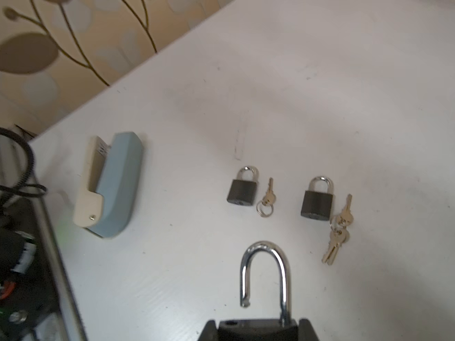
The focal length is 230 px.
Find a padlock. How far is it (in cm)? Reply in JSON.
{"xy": [242, 188], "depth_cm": 28.7}
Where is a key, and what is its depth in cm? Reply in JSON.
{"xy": [339, 236], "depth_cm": 24.8}
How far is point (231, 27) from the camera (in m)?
0.49
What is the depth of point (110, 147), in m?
0.35
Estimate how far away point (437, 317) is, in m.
0.20
